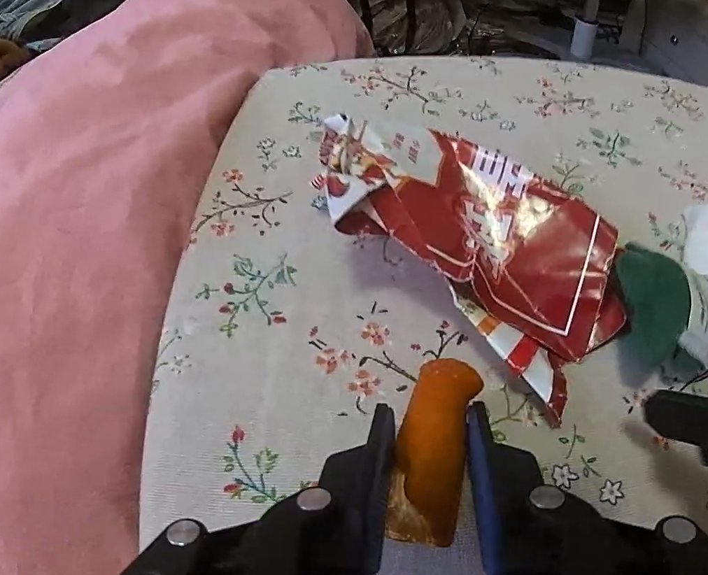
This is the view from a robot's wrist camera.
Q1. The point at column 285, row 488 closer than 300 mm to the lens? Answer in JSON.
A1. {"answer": true}

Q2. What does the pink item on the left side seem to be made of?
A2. Soft fabric

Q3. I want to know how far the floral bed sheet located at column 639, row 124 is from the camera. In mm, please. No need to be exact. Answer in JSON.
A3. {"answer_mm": 233}

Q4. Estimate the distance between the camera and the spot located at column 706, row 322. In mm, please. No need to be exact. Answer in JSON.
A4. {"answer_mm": 113}

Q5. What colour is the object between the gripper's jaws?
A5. The object between the jaws is orange.

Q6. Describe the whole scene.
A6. A dark gripper holds a stubby, rounded object above a surface covered in flower-patterned cloth. A crumpled, shiny wrapper lies on the cloth, with a soft-looking item partly in view at the right. Pink material fills the left side, and there is some clutter in the background.

